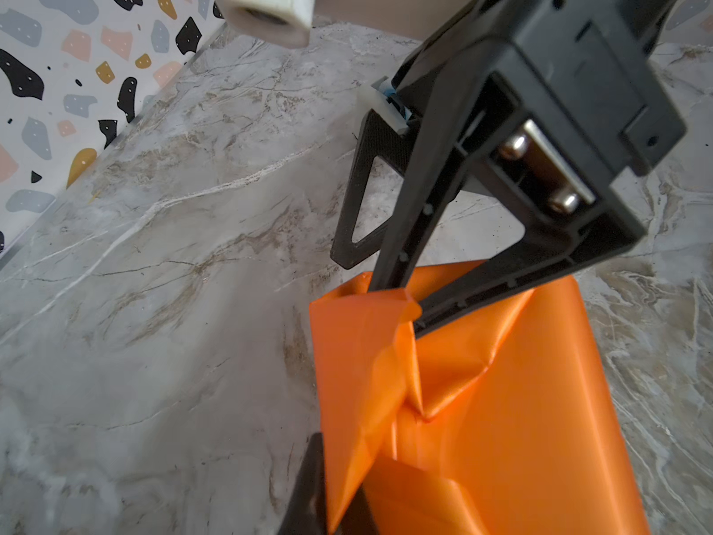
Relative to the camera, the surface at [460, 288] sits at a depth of 0.107 meters.
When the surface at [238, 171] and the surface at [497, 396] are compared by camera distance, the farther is the surface at [238, 171].
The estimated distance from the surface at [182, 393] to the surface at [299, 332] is 0.100 meters.
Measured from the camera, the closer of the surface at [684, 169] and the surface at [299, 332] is the surface at [299, 332].
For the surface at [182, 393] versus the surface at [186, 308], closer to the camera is the surface at [182, 393].
